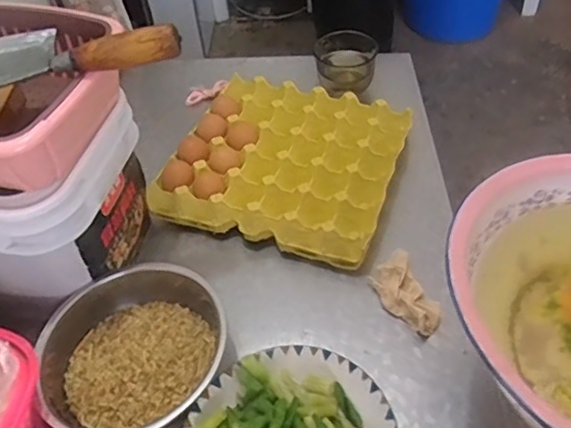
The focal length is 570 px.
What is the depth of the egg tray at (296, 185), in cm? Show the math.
Endpoints: (169, 158), (380, 215)
Actual span ≈ 31.1 cm
Span in pixels = sqrt((380 - 169)^2 + (215 - 158)^2) = 219 px
Depth = focal length * actual span / span in pixels = 570 * 31.1 / 219 = 80.9 cm
